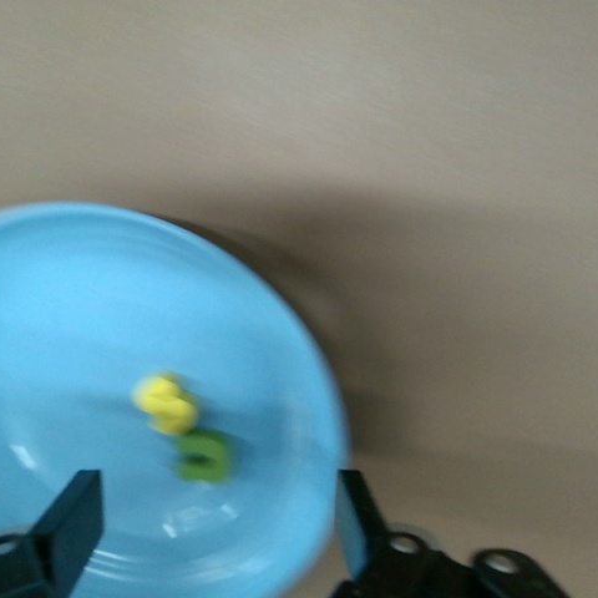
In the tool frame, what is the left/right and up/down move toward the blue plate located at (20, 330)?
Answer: left 8.7 centimetres and up 4.7 centimetres
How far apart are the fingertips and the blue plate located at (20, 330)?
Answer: around 10.9 centimetres
